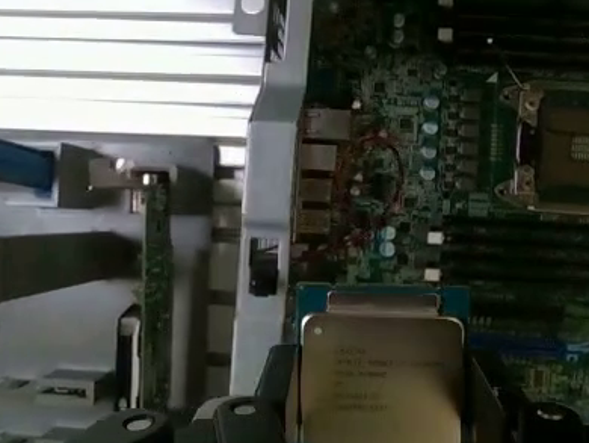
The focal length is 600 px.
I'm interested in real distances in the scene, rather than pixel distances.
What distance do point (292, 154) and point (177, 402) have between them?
0.232m

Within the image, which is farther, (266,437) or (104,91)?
(104,91)

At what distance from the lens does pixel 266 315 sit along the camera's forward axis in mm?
205

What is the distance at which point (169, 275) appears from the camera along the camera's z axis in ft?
1.156

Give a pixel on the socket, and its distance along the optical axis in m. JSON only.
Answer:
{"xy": [585, 144], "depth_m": 0.332}

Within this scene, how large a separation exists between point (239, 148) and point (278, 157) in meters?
0.177

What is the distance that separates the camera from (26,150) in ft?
1.092

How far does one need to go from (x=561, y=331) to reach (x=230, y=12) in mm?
281

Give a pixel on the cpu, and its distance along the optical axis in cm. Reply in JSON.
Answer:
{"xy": [375, 390], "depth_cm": 13.9}

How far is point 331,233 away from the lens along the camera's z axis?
1.144 feet

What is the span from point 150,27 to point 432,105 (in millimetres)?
187

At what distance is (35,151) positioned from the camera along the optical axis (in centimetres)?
34.0

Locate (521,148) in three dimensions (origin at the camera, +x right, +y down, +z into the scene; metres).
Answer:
(0.133, -0.042, 0.338)

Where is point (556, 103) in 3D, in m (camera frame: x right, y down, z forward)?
(0.154, -0.069, 0.336)

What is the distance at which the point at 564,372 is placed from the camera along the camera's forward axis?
0.339m

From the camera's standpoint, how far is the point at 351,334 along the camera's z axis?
14.0 cm

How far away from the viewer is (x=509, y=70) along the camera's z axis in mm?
341

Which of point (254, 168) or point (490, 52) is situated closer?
point (254, 168)

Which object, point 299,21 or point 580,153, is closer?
point 299,21
